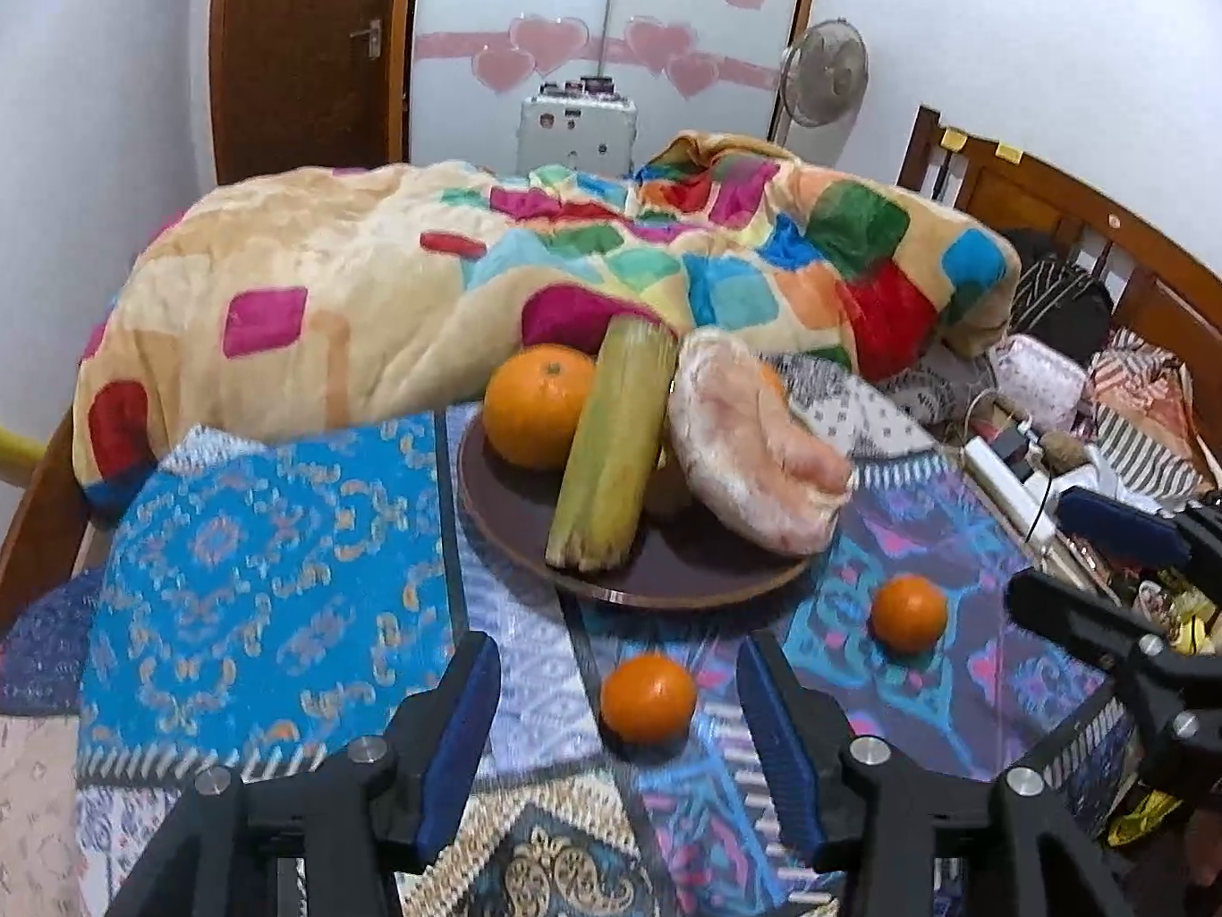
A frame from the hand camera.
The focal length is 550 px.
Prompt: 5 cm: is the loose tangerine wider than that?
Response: no

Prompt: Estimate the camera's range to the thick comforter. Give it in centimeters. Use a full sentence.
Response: From the lens, the thick comforter is about 46.4 cm away.

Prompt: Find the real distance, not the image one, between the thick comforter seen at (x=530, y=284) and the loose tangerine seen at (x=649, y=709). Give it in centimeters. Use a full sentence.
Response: The thick comforter and the loose tangerine are 40.5 cm apart.

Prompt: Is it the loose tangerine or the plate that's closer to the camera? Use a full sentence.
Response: Between the loose tangerine and the plate, the one closer to the camera is the loose tangerine.

